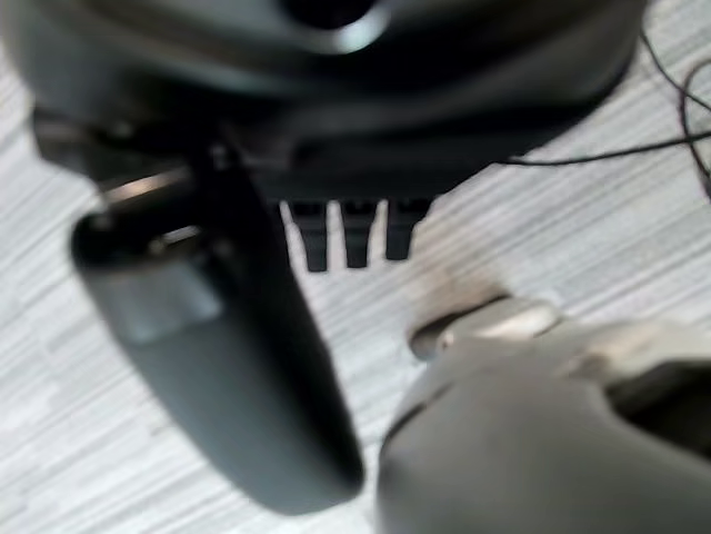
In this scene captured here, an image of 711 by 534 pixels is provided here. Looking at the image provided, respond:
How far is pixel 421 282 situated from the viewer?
1.809 ft

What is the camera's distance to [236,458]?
61mm

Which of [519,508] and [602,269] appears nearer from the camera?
[519,508]

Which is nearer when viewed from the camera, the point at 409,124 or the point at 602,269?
the point at 409,124

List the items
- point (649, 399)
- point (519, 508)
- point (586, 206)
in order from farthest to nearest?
1. point (586, 206)
2. point (649, 399)
3. point (519, 508)

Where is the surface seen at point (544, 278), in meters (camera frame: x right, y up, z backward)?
(0.298, 0.000, -0.525)

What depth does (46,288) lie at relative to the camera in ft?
2.153

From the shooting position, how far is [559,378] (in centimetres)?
12.6

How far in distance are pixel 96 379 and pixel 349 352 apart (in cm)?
50.8

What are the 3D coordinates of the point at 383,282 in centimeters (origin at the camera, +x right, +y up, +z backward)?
(4.9, -0.6, -56.4)

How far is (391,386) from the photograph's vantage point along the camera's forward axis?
1.908 feet

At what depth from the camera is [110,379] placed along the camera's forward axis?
0.656 meters

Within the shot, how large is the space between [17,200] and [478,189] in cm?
86.1

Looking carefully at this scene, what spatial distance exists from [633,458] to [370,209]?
0.132 metres

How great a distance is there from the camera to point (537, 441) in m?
0.103

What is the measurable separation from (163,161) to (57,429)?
903mm

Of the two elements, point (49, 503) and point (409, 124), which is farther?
point (49, 503)

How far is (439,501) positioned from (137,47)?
13.8 centimetres

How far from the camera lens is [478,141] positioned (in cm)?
6.2

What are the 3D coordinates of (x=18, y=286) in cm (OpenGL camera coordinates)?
(-67.7, -1.6, -67.0)

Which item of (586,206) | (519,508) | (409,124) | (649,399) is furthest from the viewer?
(586,206)

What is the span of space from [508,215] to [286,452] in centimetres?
54.4

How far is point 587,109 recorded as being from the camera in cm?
6.0
